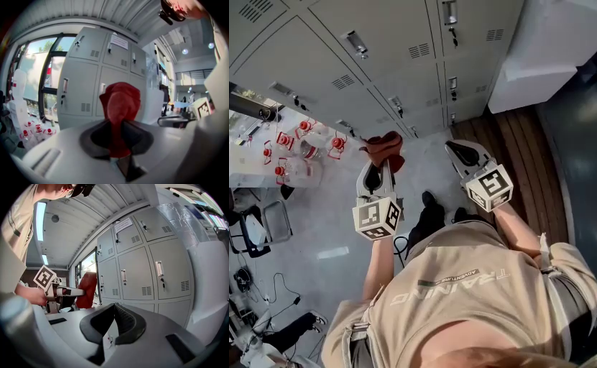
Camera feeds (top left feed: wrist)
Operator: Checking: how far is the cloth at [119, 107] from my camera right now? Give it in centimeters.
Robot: 9.8 centimeters
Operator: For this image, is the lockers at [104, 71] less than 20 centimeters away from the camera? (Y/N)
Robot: N
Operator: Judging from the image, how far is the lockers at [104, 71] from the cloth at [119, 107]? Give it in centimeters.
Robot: 39.5 centimeters
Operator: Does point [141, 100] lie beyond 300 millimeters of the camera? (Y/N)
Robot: Y
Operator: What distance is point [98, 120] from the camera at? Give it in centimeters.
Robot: 40.8 centimeters
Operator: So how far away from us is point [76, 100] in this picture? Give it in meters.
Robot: 0.343 meters
